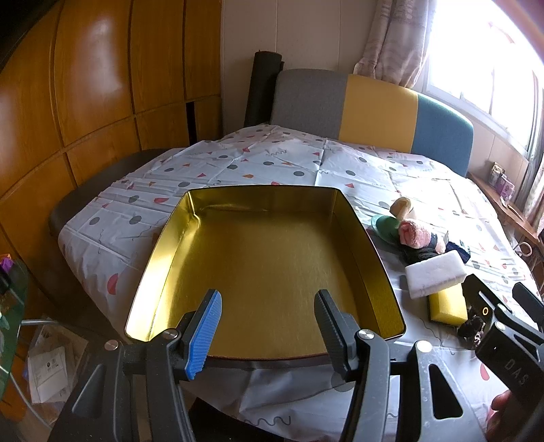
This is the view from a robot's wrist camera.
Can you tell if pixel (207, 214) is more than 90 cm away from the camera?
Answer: nope
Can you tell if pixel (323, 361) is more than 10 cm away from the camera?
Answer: yep
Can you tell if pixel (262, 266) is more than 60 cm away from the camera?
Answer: nope
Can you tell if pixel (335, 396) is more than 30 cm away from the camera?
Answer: nope
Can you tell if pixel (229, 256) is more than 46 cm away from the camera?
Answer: nope
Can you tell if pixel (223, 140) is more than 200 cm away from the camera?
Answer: nope
